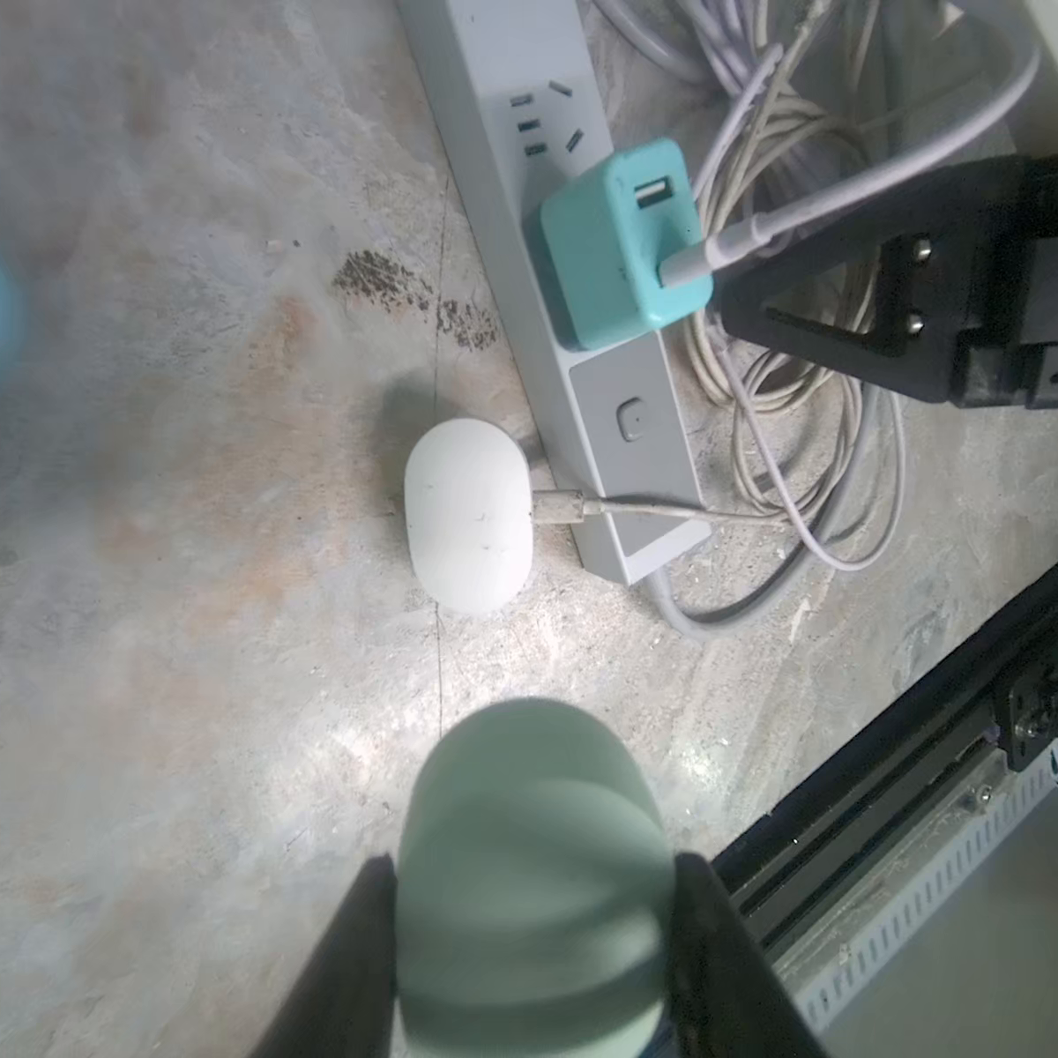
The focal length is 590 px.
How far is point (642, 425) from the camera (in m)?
0.210
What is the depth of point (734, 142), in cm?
23.5
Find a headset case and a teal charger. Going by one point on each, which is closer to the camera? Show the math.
Headset case: at (468, 513), depth: about 18.4 cm
Teal charger: at (614, 249), depth: about 15.3 cm
Comparison: 15.3 < 18.4
Closer: teal charger
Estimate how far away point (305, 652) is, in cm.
20.1
